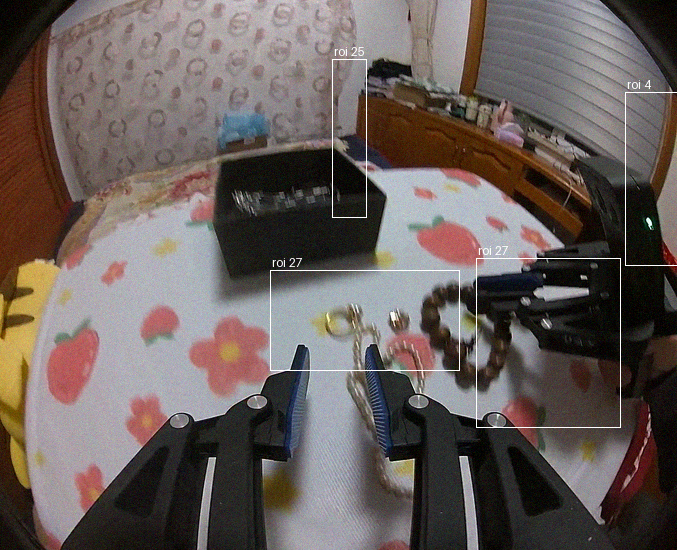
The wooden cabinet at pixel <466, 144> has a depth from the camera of 117 centimetres.
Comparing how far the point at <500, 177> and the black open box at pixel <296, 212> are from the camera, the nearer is the black open box at pixel <296, 212>.
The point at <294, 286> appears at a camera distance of 20 centimetres.
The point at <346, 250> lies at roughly 21 centimetres from the camera.
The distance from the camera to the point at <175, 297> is 18 centimetres.
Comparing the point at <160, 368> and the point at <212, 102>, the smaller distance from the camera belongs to the point at <160, 368>.
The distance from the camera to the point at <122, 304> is 17 centimetres.
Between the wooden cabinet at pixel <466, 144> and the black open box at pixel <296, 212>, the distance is 145 centimetres.
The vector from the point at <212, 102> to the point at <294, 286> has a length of 197 centimetres.
